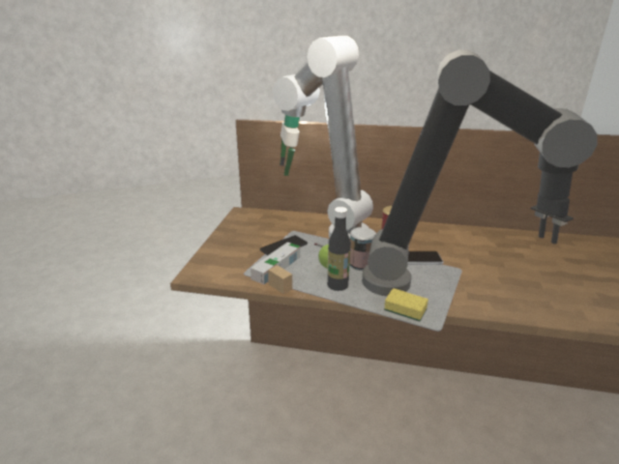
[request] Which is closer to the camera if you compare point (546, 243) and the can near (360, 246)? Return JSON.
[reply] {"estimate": "can near (360, 246)"}
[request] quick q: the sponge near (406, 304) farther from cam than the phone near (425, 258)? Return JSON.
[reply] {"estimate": false}
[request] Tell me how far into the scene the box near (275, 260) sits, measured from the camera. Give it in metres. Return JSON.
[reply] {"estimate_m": 1.29}
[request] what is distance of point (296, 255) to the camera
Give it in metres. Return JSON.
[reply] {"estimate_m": 1.37}
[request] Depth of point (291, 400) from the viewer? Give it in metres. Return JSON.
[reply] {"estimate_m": 1.88}
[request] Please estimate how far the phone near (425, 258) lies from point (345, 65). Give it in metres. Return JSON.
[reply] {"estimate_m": 0.61}
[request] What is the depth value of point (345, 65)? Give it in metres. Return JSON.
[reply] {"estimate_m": 1.28}
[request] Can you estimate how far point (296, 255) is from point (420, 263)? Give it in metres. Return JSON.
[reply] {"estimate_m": 0.37}
